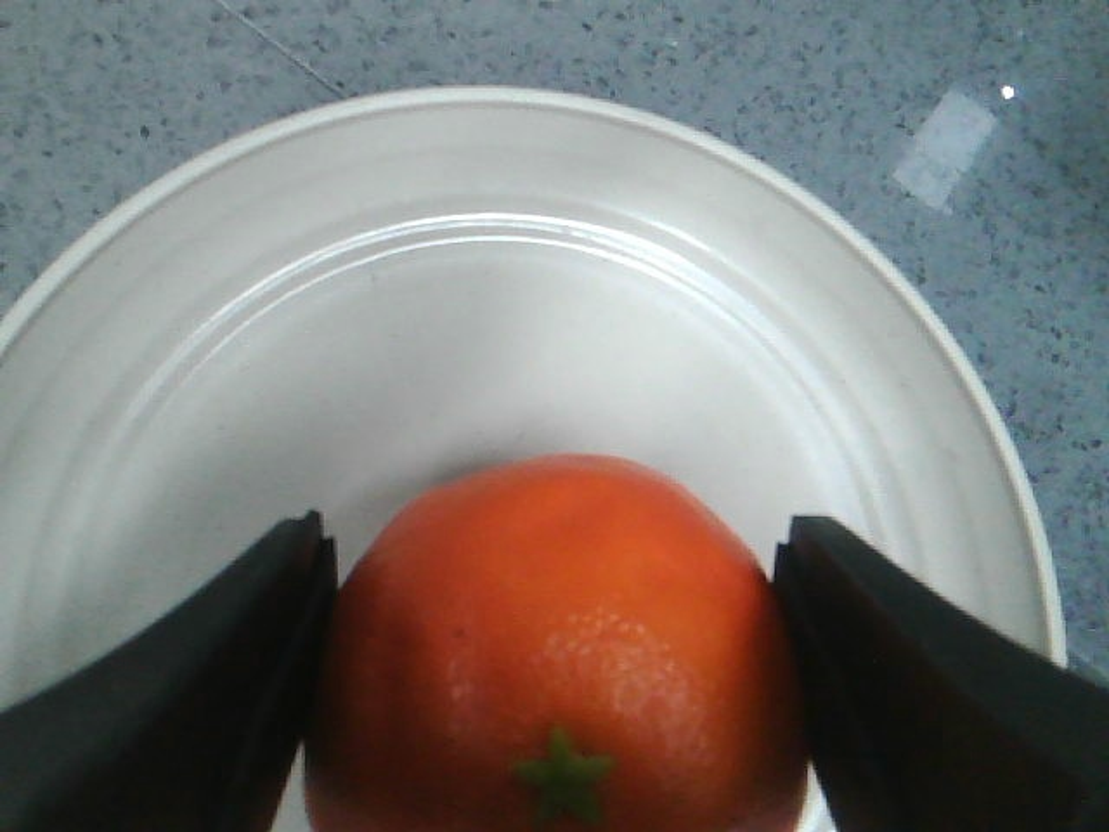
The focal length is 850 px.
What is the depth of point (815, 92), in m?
0.217
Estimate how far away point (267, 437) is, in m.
0.168
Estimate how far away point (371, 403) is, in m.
0.174
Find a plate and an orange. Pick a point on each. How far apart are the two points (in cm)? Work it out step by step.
Plate: pixel (394, 293), depth ≈ 18.1 cm
Orange: pixel (557, 657), depth ≈ 9.1 cm
Gap across the image ≈ 5.9 cm
Depth gap = 18.1 - 9.1 = 9.0 cm
Distance = √(gap across the image² + depth gap²) = √(5.9² + 9.0²) = 10.8 cm
